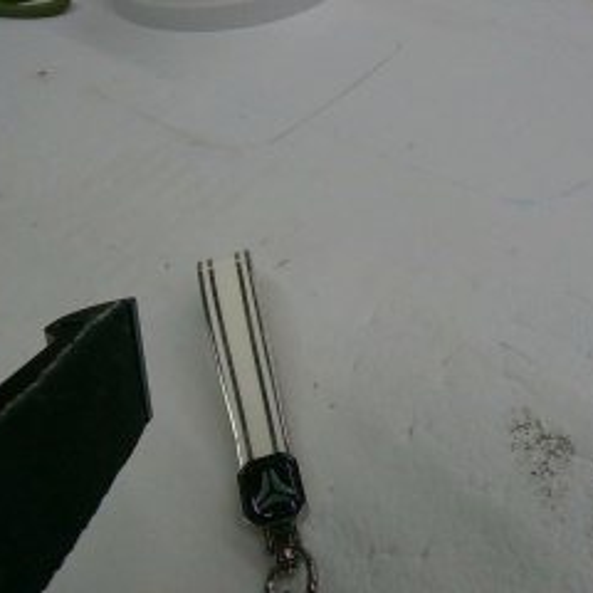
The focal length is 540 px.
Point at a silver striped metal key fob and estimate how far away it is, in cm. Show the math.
Pixel: (268, 470)
Opposite edges: (232, 430), (283, 421)
Size in pixels = √((283 - 232)² + (430 - 421)²) = 52 px
Actual size ≈ 1.4 cm
Depth = focal length × actual size / size in pixels = 540 × 1.4 / 52 = 14.5 cm
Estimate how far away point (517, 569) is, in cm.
12.9
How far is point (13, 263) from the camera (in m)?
0.208
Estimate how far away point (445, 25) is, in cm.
31.9
